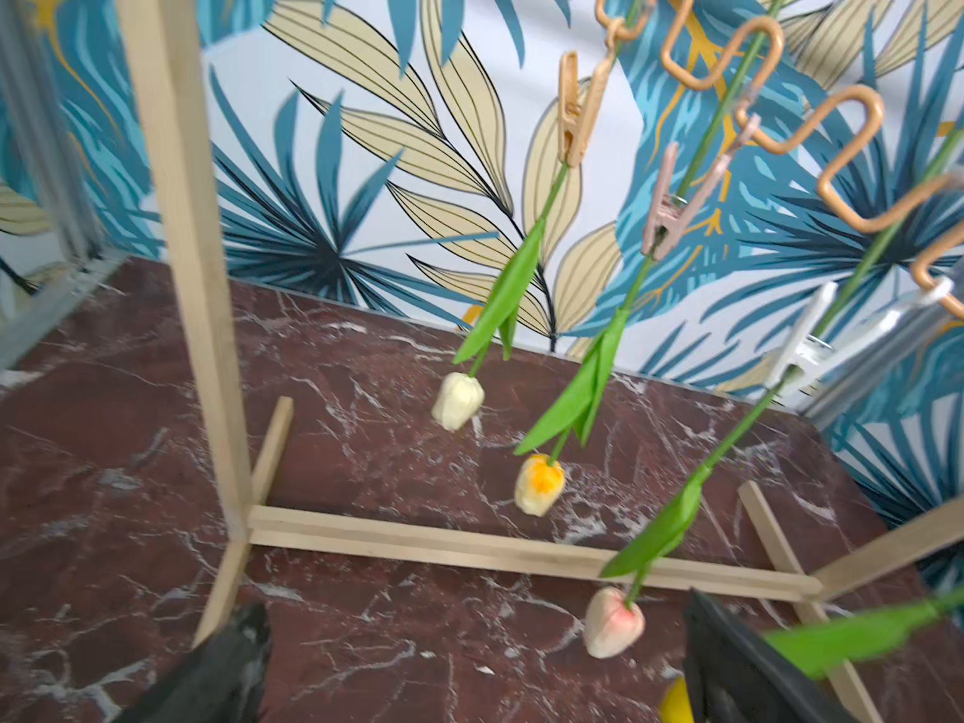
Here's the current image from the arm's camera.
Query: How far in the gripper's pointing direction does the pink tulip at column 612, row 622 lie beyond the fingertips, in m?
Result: 0.16 meters
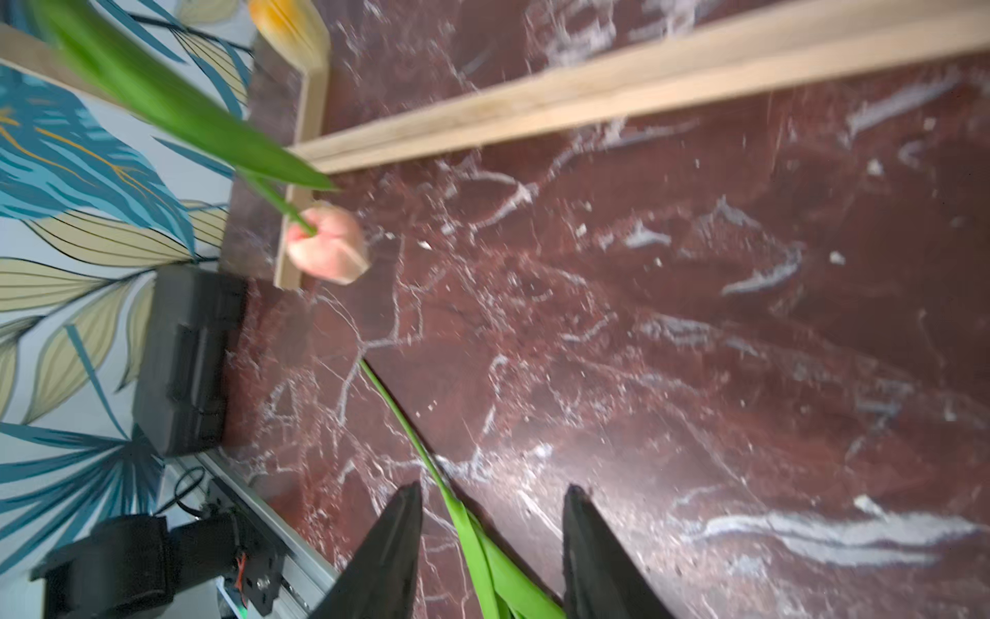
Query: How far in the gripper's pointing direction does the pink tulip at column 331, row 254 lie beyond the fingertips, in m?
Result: 0.10 meters
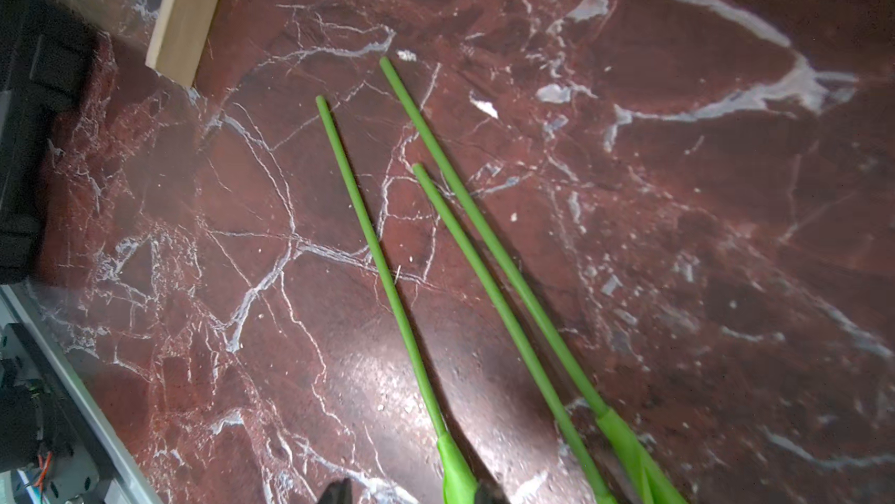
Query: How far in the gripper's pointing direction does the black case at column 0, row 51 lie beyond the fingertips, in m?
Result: 0.24 meters
